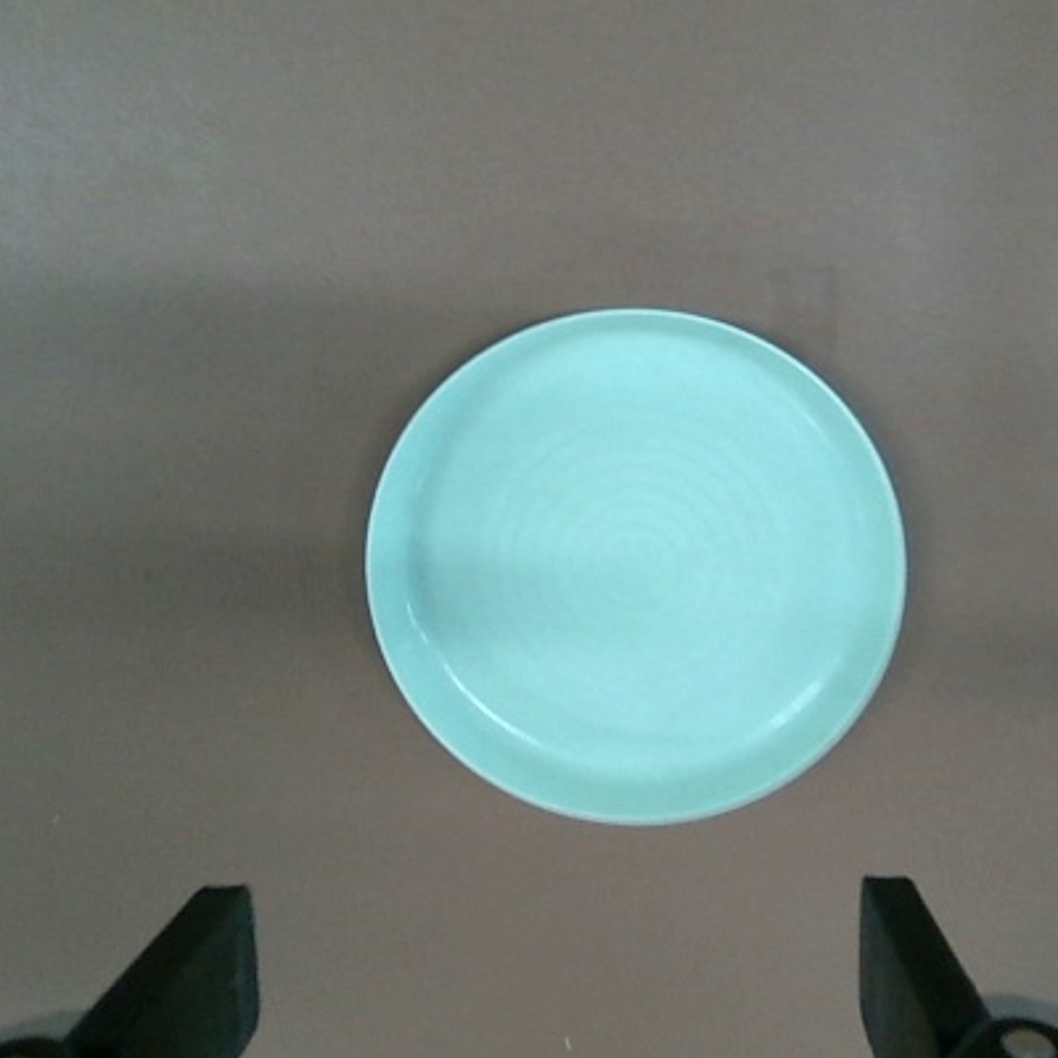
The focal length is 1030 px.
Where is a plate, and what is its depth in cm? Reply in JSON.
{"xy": [638, 554], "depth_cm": 37.0}
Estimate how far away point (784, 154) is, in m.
0.338
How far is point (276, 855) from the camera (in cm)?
40.5
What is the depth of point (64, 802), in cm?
40.2
